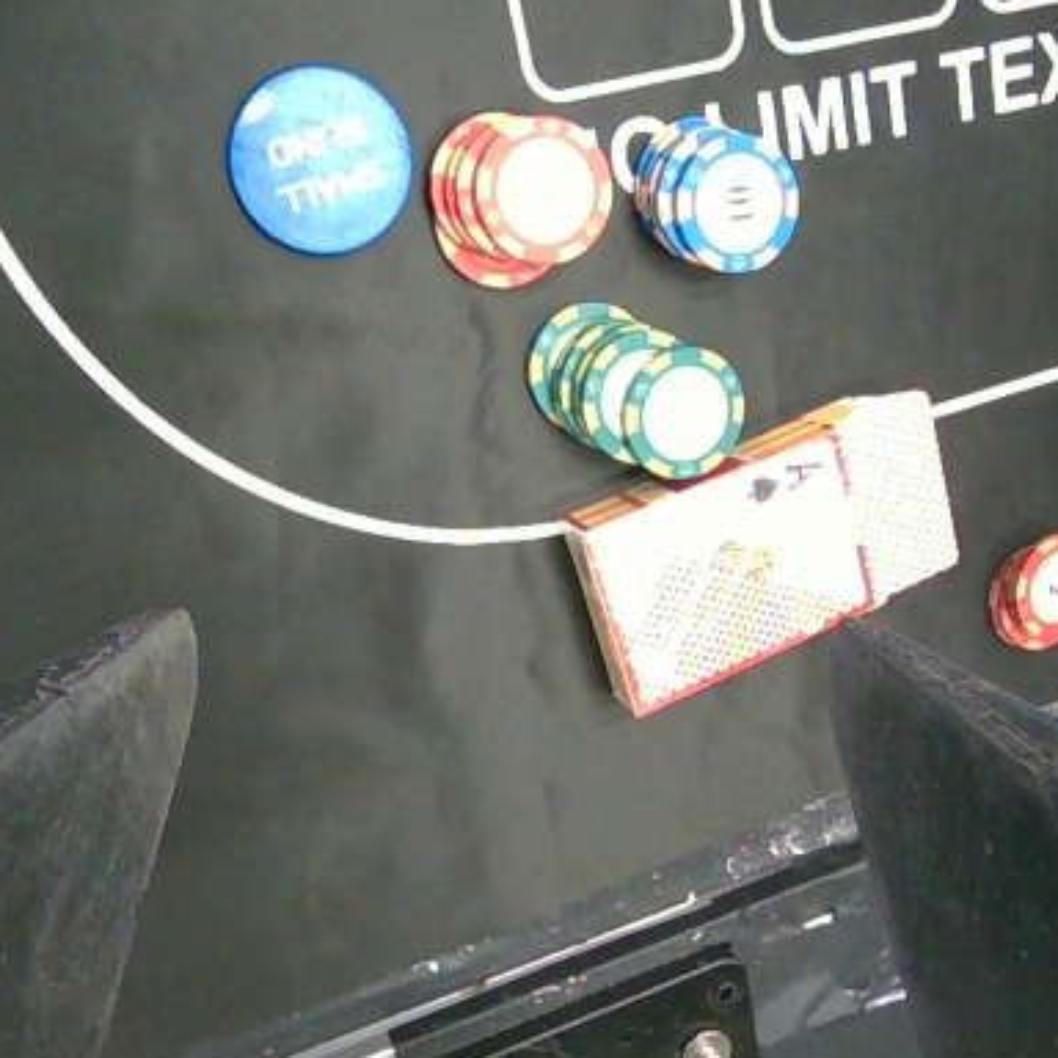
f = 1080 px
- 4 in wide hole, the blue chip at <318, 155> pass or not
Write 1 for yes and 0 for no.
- 1
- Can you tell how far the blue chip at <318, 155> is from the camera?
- Approx. 0.289 m
